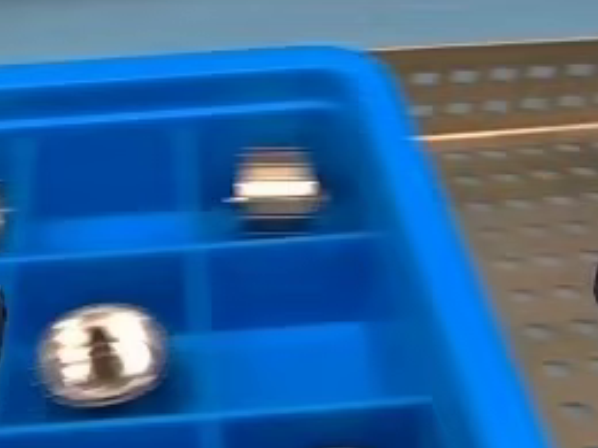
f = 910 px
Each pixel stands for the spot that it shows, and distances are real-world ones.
The segment joining pixel (228, 118) and pixel (67, 322) has a length of 0.094 metres.
Straight-line distance, pixel (215, 361) to pixel (185, 109): 0.091 metres.
Between pixel (454, 325) and pixel (215, 361), the more distant from the lens is pixel (215, 361).
The distance from the camera to pixel (67, 322) is 0.275 metres.
From the lens, pixel (392, 109) is about 0.308 metres away.
The depth of pixel (228, 118) is 0.322 metres.
The picture puts pixel (185, 109) at a depth of 0.318 metres.
The depth of pixel (435, 295) is 0.241 metres.
